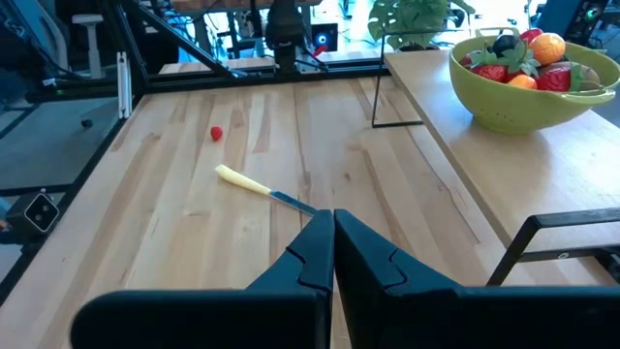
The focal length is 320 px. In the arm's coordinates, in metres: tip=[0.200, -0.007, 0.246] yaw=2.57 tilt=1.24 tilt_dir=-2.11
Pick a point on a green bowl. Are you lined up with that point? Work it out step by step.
Green bowl: at (511, 110)
Going straight down, the gripper lands: below the image
Offset right in the image ≈ 0.171 m
Offset up in the image ≈ 0.187 m
Image right, in the arm's axes = (cos(yaw), sin(yaw)) = (cos(2.57), sin(2.57)) = (-0.841, 0.541)
Image up, in the arm's axes = (-sin(yaw), cos(yaw)) = (-0.541, -0.841)
Move = offset right × image right + offset up × image up = 0.171 × (-0.841, 0.541) + 0.187 × (-0.541, -0.841) = (-0.245, -0.065) m
New position = tip + move = (0.200, -0.007) + (-0.245, -0.065) = (-0.045, -0.072) m
Distance to move = √((-0.245)² + (-0.065)²) = 0.253 m
Lined up (within 0.02 m)? 0.253 ≥ 0.02, so no
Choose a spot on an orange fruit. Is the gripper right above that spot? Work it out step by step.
Orange fruit: at (547, 45)
Going straight down, the gripper lands: below the image
Offset right in the image ≈ 0.210 m
Offset up in the image ≈ 0.228 m
Image right, in the arm's axes = (cos(yaw), sin(yaw)) = (cos(2.57), sin(2.57)) = (-0.841, 0.541)
Image up, in the arm's axes = (-sin(yaw), cos(yaw)) = (-0.541, -0.841)
Move = offset right × image right + offset up × image up = 0.210 × (-0.841, 0.541) + 0.228 × (-0.541, -0.841) = (-0.300, -0.078) m
New position = tip + move = (0.200, -0.007) + (-0.300, -0.078) = (-0.100, -0.085) m
Distance to move = √((-0.300)² + (-0.078)²) = 0.310 m
Lined up (within 0.02 m)? 0.310 ≥ 0.02, so no
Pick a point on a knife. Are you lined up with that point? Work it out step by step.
Knife: at (231, 175)
Going straight down, the gripper lands: below the image
Offset right in the image ≈ -0.157 m
Offset up in the image ≈ 0.320 m
Image right, in the arm's axes = (cos(yaw), sin(yaw)) = (cos(2.57), sin(2.57)) = (-0.841, 0.541)
Image up, in the arm's axes = (-sin(yaw), cos(yaw)) = (-0.541, -0.841)
Move = offset right × image right + offset up × image up = -0.157 × (-0.841, 0.541) + 0.320 × (-0.541, -0.841) = (-0.041, -0.354) m
New position = tip + move = (0.200, -0.007) + (-0.041, -0.354) = (0.159, -0.361) m
Distance to move = √((-0.041)² + (-0.354)²) = 0.356 m
Lined up (within 0.02 m)? 0.356 ≥ 0.02, so no
